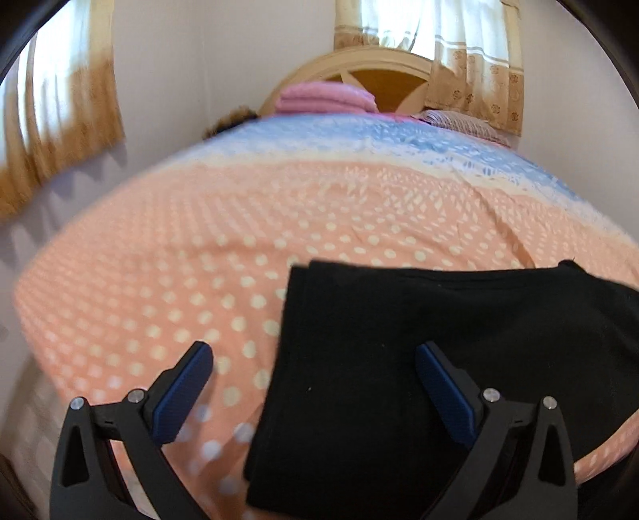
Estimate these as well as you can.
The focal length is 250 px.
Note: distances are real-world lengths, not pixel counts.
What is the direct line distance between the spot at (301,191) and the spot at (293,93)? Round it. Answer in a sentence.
In the real scene, the spot at (301,191) and the spot at (293,93) are separated by 1.29 m, point to point.

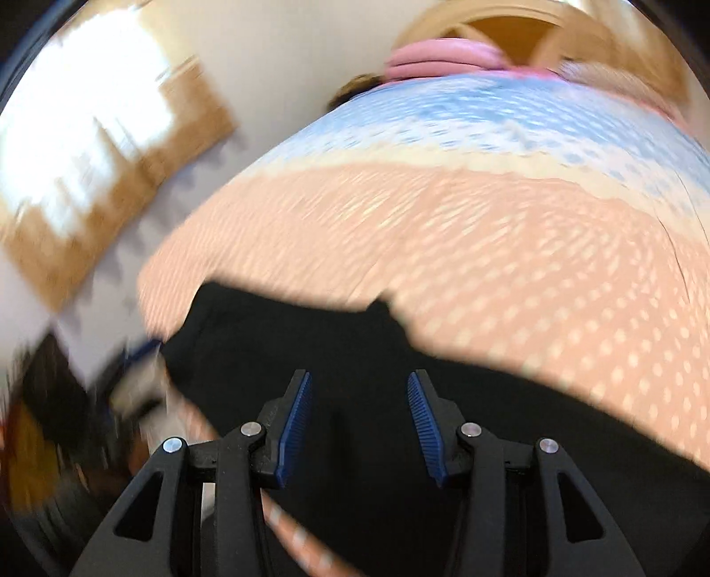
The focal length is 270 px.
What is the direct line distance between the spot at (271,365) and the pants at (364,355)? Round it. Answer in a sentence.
In the real scene, the spot at (271,365) and the pants at (364,355) are separated by 0.08 m, point to point.

